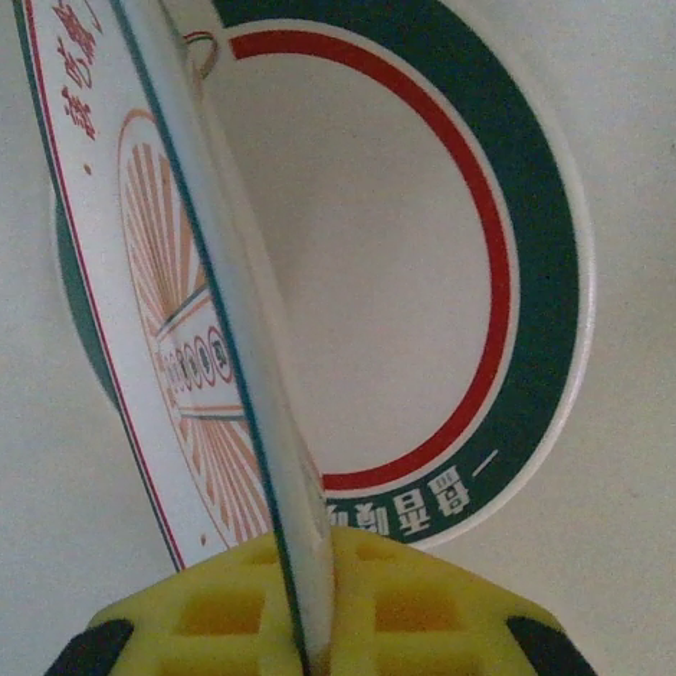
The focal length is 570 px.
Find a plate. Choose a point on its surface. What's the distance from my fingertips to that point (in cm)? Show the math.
Where the fingertips would meet: at (318, 560), depth ≈ 9.3 cm
Plate: at (409, 169), depth ≈ 14.4 cm
Forward = object depth - fingertip depth = 14.4 - 9.3 = 5.1 cm
Right of the fingertips ≈ 2.4 cm
Down from the fingertips ≈ -8.1 cm
Straight-line distance = √(forward² + right² + down²) = √(5.1² + 2.4² + (-8.1)²) = 9.9 cm
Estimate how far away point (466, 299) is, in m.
0.149
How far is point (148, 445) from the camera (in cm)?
19.7
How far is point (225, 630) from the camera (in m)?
0.071
